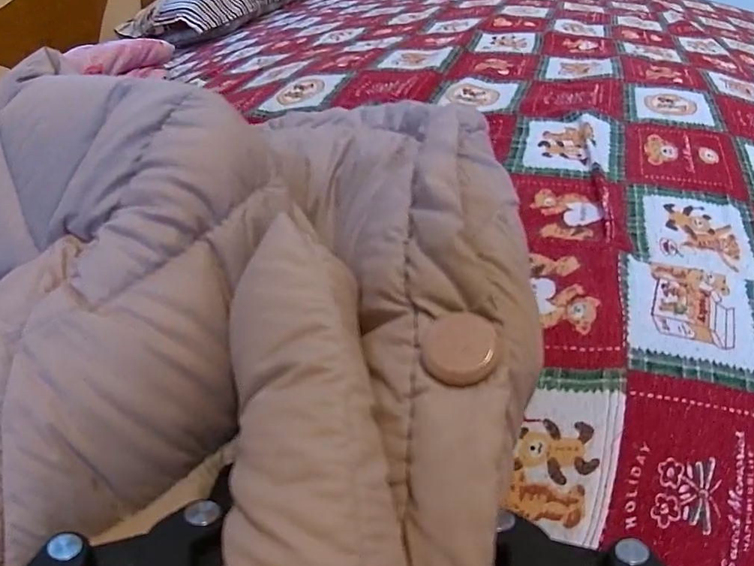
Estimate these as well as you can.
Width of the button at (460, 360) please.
0.015 metres.
